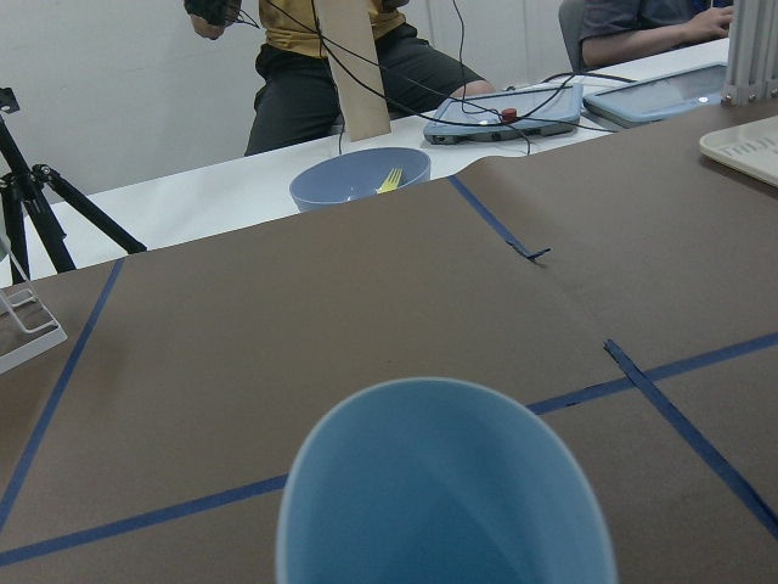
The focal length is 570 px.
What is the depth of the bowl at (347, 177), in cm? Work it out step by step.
Real size ~ 19.6 cm
Edge pixels: (290, 191), (428, 157)
Size in the image = sqrt((428 - 290)**2 + (191 - 157)**2) = 142 px
Distance = focal length * real size / size in the image = 570 * 19.6 / 142 = 78.7 cm
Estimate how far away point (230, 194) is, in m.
1.091
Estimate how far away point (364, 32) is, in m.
1.149
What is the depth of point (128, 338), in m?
0.501
